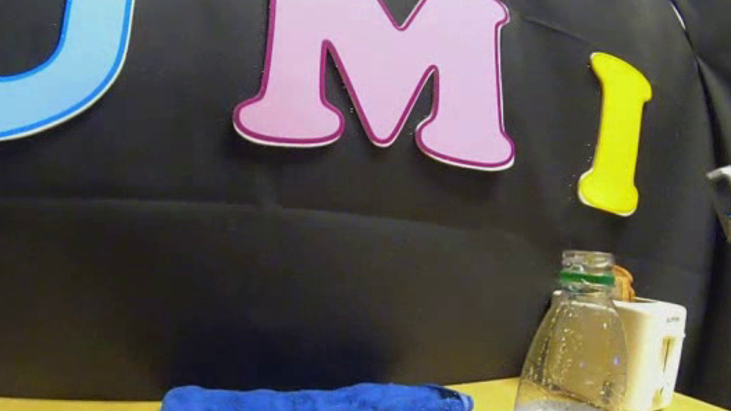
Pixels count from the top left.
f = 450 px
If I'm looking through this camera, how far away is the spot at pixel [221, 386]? Approximately 0.452 m.
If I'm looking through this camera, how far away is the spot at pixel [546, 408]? Approximately 0.184 m.
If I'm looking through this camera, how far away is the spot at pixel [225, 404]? Approximately 0.421 m.
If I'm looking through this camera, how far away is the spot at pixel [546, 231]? Approximately 0.578 m.
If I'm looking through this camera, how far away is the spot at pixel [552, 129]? Approximately 0.569 m.
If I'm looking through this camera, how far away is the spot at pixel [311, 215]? Approximately 0.463 m.
